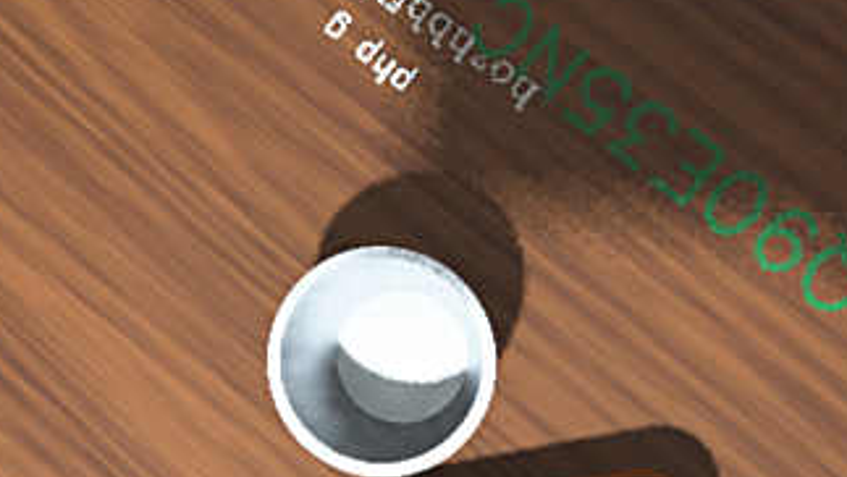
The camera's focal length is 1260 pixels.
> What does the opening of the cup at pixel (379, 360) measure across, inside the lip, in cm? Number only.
4.6
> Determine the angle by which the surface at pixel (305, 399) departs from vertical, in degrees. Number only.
6
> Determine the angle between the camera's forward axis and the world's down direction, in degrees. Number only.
7
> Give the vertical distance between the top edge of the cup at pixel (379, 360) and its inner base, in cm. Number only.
4.0
